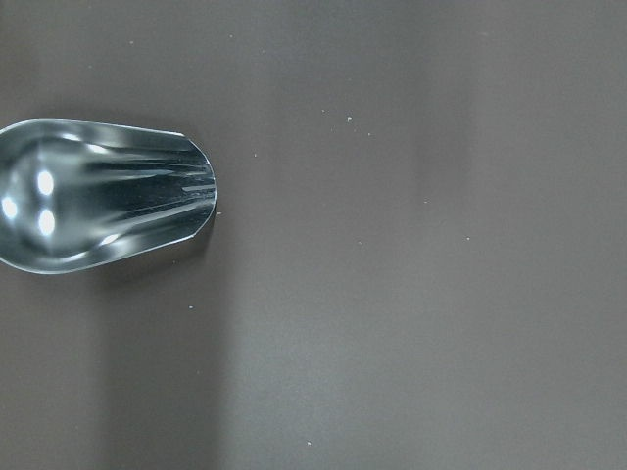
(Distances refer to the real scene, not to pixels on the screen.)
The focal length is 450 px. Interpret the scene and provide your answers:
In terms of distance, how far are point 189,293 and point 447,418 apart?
214 mm

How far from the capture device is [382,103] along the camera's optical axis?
0.320m

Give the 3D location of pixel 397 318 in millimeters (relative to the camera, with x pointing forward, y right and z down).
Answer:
(333, 61, 63)

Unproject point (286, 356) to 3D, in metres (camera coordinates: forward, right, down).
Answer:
(0.336, -0.021, 0.092)

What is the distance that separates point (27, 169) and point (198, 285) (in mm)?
135

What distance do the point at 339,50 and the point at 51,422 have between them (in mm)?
348

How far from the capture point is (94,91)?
321 mm

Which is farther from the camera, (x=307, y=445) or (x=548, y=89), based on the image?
(x=307, y=445)

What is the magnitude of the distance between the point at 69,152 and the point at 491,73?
29.3 cm

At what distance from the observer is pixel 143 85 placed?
0.320 metres

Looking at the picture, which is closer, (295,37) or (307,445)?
(295,37)

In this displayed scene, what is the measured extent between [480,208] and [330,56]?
15.2cm

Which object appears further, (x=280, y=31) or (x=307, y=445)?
(x=307, y=445)

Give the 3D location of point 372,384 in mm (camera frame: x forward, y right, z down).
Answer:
(338, 43, 112)

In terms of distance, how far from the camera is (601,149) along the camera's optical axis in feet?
1.056

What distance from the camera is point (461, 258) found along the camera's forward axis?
329 mm

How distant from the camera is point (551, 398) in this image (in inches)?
13.30

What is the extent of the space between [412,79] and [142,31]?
0.631ft

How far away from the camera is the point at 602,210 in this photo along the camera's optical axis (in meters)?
0.326

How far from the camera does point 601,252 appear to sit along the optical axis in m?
0.328

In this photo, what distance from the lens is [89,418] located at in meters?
0.340
